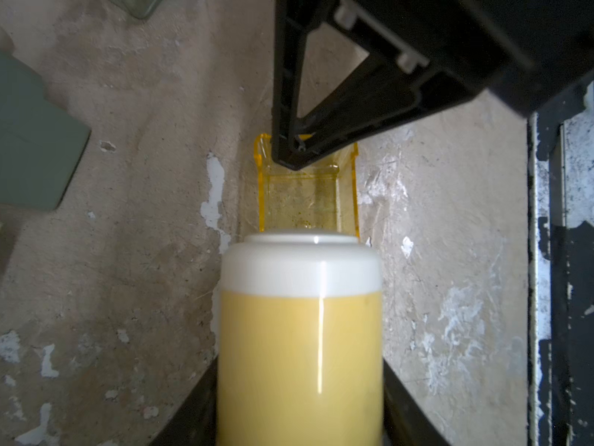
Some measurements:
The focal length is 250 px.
Question: How far does the pencil sharpener at <301, 327> sit from the gripper fingertips?
A. 122 mm
B. 32 mm
C. 50 mm
D. 78 mm
Answer: C

